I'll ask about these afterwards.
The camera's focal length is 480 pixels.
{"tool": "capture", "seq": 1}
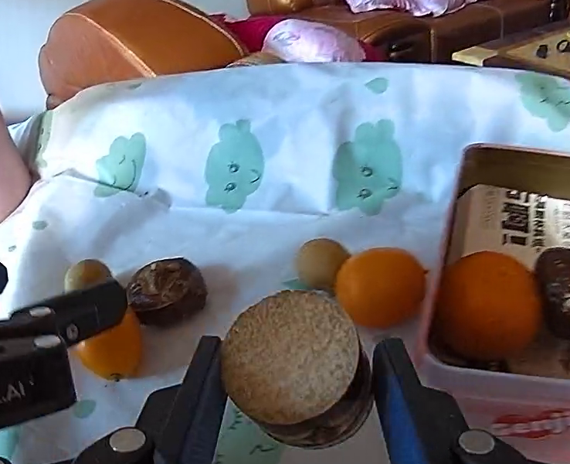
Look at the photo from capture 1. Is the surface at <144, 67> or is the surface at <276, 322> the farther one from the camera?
The surface at <144, 67>
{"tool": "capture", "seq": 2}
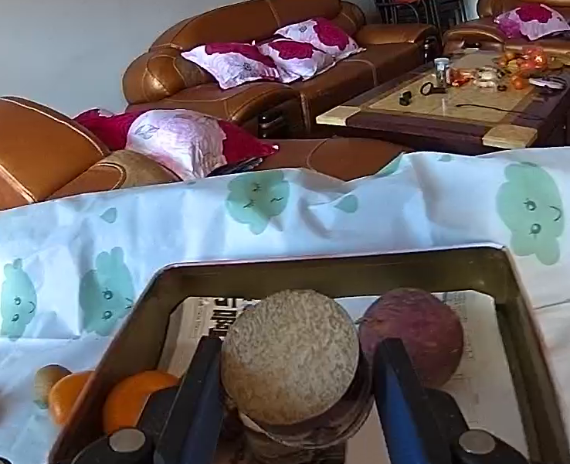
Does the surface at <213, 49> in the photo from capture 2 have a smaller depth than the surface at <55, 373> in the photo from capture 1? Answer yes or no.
No
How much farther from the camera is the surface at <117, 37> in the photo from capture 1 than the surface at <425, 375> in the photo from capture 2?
925 mm
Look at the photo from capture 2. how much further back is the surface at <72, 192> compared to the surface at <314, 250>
~793 mm
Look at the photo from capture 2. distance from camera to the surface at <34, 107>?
~1240 mm
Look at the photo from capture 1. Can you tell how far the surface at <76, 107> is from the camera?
~375 mm
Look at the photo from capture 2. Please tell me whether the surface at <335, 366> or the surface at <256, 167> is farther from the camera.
The surface at <256, 167>
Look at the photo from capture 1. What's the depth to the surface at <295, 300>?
~117 mm
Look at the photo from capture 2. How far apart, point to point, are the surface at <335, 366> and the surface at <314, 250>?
~173 mm
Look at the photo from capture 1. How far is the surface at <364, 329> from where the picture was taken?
~209 mm
